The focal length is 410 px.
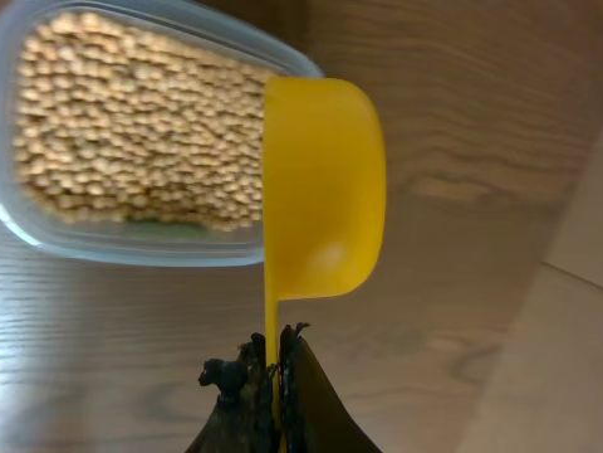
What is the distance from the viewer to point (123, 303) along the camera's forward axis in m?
0.27

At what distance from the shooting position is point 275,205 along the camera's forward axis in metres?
0.09

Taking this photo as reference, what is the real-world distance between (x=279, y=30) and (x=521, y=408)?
713 mm

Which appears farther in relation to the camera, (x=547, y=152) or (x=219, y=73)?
(x=547, y=152)

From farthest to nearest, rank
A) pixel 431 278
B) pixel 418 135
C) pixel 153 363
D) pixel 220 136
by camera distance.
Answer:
pixel 431 278 → pixel 418 135 → pixel 153 363 → pixel 220 136

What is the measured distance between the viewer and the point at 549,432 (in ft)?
2.62

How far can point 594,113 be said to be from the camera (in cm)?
49.6

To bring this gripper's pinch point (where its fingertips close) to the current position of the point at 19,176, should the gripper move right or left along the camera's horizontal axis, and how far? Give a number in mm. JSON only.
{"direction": "left", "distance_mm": 113}

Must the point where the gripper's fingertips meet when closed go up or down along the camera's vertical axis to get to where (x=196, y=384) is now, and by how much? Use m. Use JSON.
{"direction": "down", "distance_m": 0.097}

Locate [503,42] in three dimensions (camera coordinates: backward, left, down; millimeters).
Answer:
(-378, -178, -164)

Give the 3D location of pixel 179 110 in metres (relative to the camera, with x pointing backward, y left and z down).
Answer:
(-0.207, 0.064, -0.061)

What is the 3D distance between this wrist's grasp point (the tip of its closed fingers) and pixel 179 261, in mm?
124

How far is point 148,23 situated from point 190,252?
0.11 metres

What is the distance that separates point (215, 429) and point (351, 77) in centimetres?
28.8

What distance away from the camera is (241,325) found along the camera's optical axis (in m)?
0.34

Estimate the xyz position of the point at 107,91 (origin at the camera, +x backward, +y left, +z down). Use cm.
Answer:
(-17.8, 8.9, -6.2)

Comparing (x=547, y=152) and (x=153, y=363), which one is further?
(x=547, y=152)

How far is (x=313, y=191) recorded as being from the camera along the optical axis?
0.09m

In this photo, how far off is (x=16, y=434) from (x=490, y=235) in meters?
0.48

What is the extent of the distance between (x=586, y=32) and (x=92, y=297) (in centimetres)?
52.0

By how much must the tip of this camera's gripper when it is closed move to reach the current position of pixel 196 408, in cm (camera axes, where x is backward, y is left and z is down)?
(-24.8, 8.1, 12.1)

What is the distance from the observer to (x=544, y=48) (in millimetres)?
411

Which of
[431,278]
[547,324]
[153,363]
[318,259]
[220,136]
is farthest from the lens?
[547,324]

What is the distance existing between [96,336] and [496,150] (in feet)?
1.32

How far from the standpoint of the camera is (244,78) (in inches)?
8.38

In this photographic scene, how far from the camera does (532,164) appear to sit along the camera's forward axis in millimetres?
467

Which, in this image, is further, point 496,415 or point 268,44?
point 496,415
